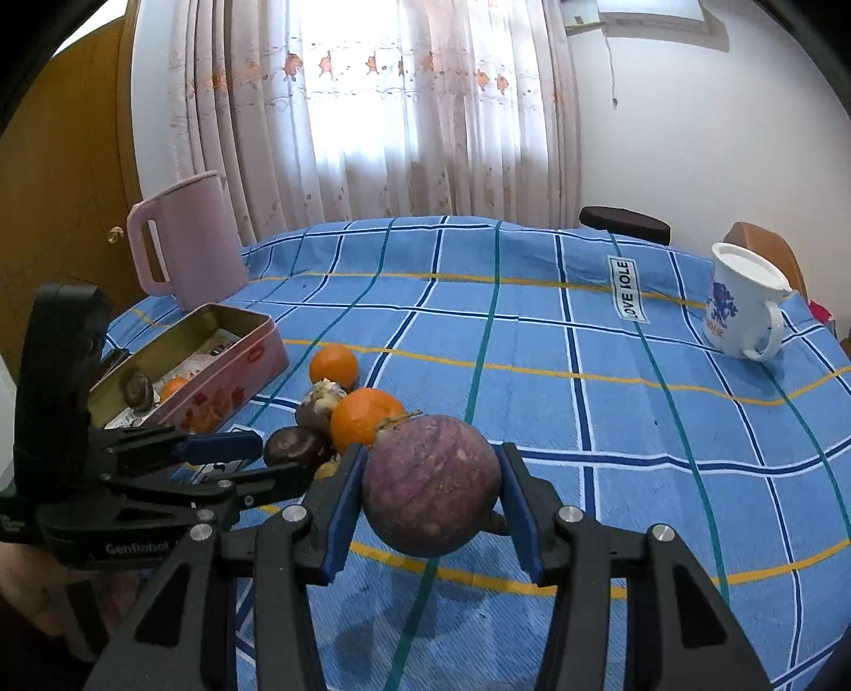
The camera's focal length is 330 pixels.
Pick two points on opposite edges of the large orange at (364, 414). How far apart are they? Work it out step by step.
True span ≈ 4.1 cm
Endpoints: (334, 444), (386, 393)
Span in the image = √((386 − 334)² + (444 − 393)²) = 73 px
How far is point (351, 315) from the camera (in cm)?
34.0
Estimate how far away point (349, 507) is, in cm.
8.8
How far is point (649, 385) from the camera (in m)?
0.210
